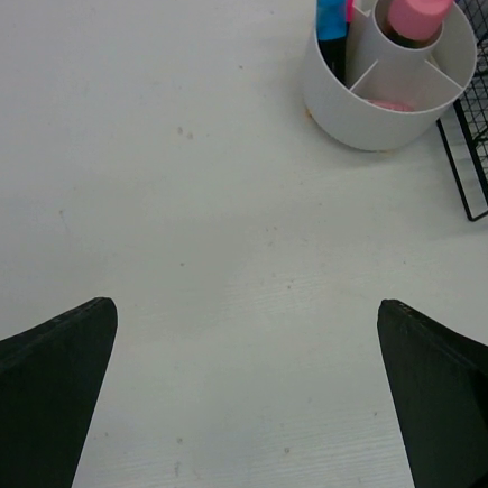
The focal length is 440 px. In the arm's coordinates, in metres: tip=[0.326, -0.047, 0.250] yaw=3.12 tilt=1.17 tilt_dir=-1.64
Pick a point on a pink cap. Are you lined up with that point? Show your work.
Pink cap: at (421, 6)
Going straight down, the gripper lands at: (226, 354)
Offset right in the image ≈ 0.134 m
Offset up in the image ≈ 0.242 m
Image right, in the arm's axes = (cos(yaw), sin(yaw)) = (cos(3.12), sin(3.12)) = (-1.000, 0.022)
Image up, in the arm's axes = (-sin(yaw), cos(yaw)) = (-0.022, -1.000)
Move = offset right · image right + offset up · image up = 0.134 · (-1.000, 0.022) + 0.242 · (-0.022, -1.000) = (-0.139, -0.239) m
Goal = tip + move = (0.326, -0.047) + (-0.139, -0.239) = (0.187, -0.286) m
Length of the move = √((-0.139)² + (-0.239)²) = 0.276 m
Lined up (within 0.02 m)? 0.276 ≥ 0.02, so no
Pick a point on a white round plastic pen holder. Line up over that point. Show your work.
White round plastic pen holder: at (386, 72)
Going straight down, the gripper lands at: (226, 354)
Offset right in the image ≈ 0.131 m
Offset up in the image ≈ 0.234 m
Image right, in the arm's axes = (cos(yaw), sin(yaw)) = (cos(3.12), sin(3.12)) = (-1.000, 0.022)
Image up, in the arm's axes = (-sin(yaw), cos(yaw)) = (-0.022, -1.000)
Move = offset right · image right + offset up · image up = 0.131 · (-1.000, 0.022) + 0.234 · (-0.022, -1.000) = (-0.136, -0.231) m
Goal = tip + move = (0.326, -0.047) + (-0.136, -0.231) = (0.190, -0.278) m
Length of the move = √((-0.136)² + (-0.231)²) = 0.268 m
Lined up already (within 0.02 m)? 0.268 ≥ 0.02, so no
